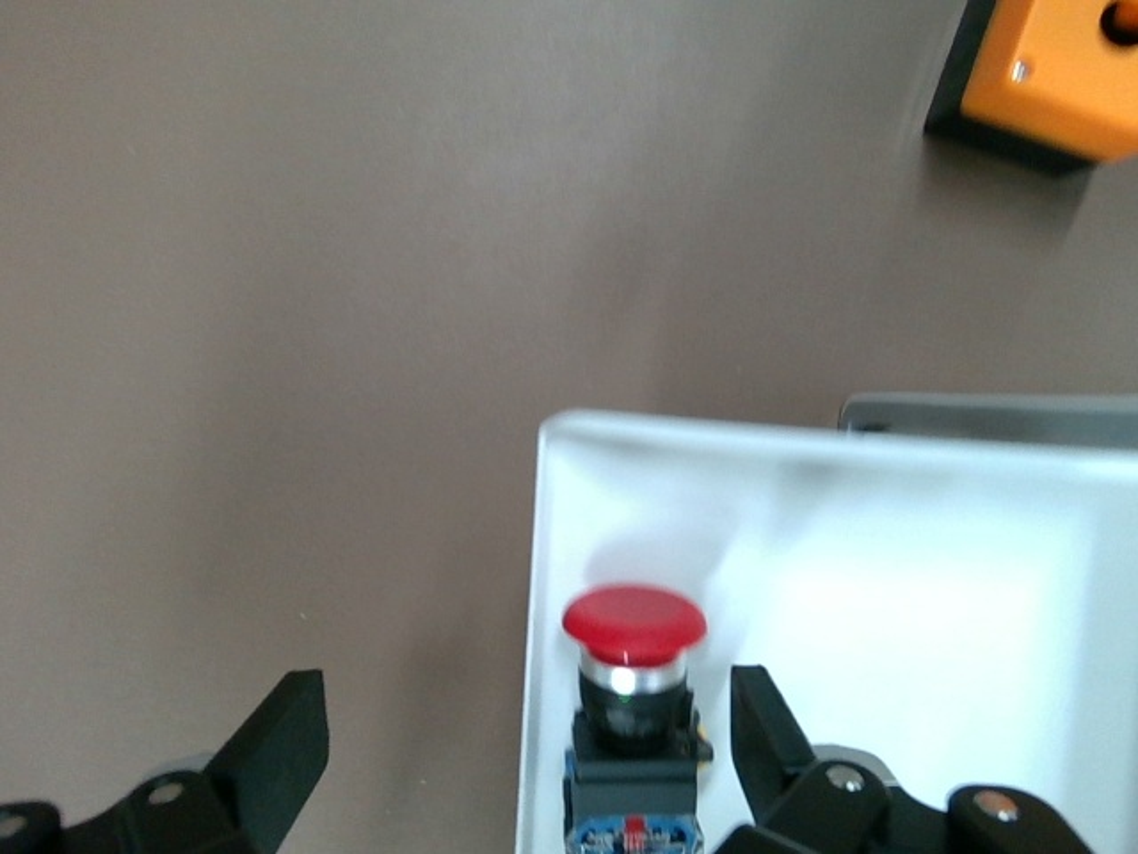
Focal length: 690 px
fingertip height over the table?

The tips are 190 millimetres up.

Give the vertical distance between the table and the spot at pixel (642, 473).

It's 147 millimetres up.

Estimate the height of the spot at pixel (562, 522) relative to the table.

Its height is 148 millimetres.

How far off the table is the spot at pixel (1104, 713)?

It's 147 millimetres up.

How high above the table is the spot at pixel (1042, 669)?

Its height is 143 millimetres.

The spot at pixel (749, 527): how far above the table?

Its height is 144 millimetres.

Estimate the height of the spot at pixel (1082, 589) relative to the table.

Its height is 146 millimetres.

